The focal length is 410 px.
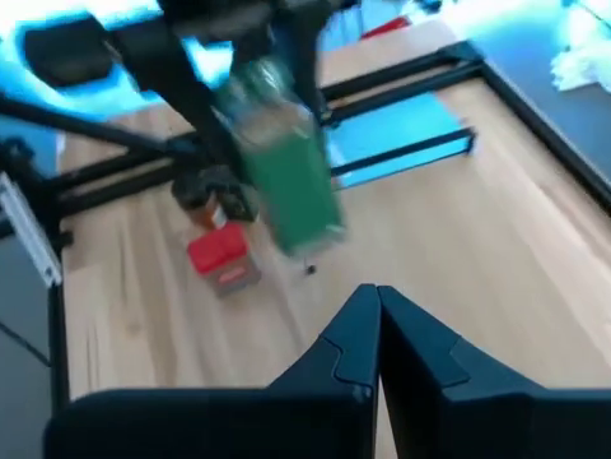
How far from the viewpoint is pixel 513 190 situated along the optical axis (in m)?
0.577

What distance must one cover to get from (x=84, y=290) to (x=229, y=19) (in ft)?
1.560

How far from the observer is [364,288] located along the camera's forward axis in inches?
4.06

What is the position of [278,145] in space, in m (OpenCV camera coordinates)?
(-0.014, -0.043, 0.216)

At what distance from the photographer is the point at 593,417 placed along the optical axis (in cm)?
3.3

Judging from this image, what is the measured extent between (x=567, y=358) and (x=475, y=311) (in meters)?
0.078

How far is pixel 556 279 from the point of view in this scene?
0.498 meters

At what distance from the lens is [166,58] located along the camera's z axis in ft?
0.655

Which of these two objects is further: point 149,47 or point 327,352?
point 149,47

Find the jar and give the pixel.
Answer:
(287, 172)

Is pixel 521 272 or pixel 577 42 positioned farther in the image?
pixel 577 42

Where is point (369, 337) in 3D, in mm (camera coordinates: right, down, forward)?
(12, 19, 74)

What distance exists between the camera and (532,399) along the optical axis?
3.4cm

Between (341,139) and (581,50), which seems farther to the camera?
(581,50)

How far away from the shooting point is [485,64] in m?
0.700

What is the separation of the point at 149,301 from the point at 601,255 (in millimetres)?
594

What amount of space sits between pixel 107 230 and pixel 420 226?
0.459m

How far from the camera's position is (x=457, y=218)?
396 mm
